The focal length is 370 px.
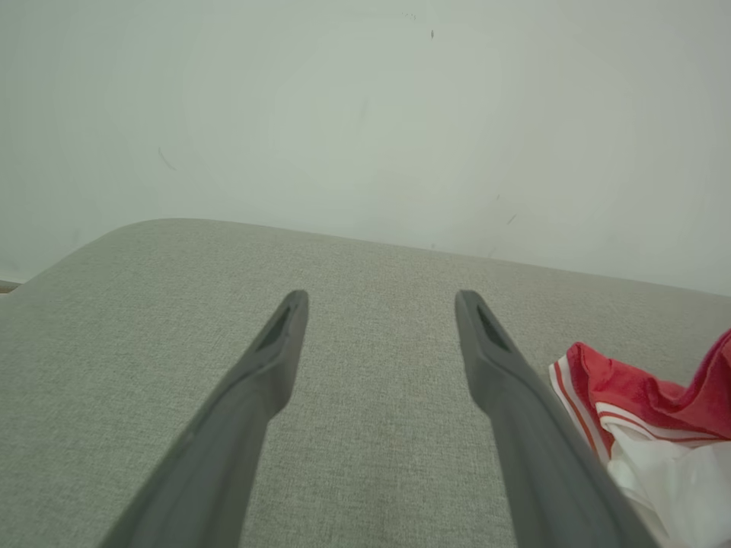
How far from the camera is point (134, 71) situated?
53.7 cm

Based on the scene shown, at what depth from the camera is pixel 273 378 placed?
0.083 m

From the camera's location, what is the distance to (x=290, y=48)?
50.6 cm

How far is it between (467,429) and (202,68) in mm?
578

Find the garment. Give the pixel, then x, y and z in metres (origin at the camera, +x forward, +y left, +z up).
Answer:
[651,396], at (0.227, -0.181, -0.078)

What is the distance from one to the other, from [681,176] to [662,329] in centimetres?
34.7

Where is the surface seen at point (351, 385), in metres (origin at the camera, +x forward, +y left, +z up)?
(0.251, 0.010, -0.075)

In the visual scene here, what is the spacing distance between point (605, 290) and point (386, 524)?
36.2cm

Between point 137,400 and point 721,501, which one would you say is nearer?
point 721,501

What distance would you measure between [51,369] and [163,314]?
78 mm

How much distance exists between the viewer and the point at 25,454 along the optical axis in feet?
0.658

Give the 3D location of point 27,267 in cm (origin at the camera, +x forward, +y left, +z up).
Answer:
(72.9, 67.3, 1.3)

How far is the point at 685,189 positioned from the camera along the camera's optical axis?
55.0 cm

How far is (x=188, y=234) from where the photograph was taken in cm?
43.2

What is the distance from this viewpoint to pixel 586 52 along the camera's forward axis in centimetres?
47.5

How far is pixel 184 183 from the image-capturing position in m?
0.615

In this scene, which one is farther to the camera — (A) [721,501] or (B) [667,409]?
(B) [667,409]
